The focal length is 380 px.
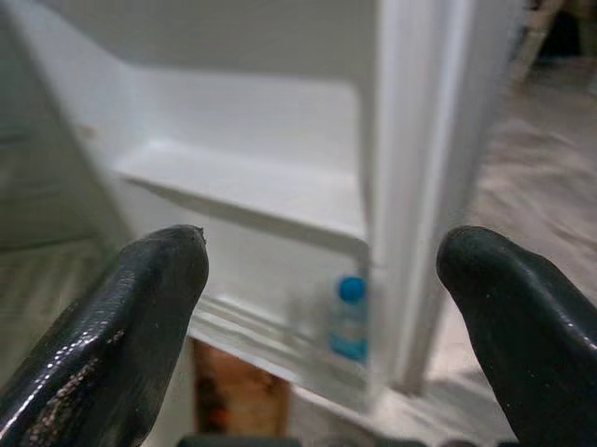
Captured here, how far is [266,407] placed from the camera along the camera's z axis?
847mm

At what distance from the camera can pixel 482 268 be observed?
8.6 centimetres

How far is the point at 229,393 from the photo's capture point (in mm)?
839

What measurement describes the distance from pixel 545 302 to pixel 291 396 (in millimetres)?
899

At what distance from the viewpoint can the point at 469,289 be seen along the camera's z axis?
91mm

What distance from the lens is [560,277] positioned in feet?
0.237

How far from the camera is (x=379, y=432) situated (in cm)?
80.0

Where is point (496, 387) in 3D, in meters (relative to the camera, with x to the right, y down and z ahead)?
(0.043, 0.037, 0.084)

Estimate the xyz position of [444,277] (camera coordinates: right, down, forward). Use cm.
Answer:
(3.8, 1.5, 10.2)

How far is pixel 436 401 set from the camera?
0.831 m

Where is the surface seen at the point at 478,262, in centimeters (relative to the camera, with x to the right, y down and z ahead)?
(4.1, 0.9, 8.8)

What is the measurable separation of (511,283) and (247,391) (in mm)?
858

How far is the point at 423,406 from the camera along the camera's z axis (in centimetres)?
82.5

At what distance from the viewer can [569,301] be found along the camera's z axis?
66 mm

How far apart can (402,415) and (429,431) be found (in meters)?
0.060
